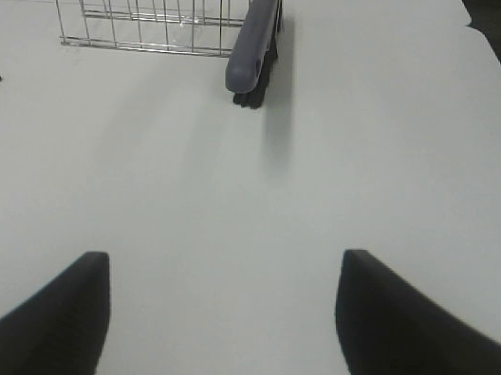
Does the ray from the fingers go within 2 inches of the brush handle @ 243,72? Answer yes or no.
yes

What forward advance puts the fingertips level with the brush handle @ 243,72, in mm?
I'd say 288 millimeters.

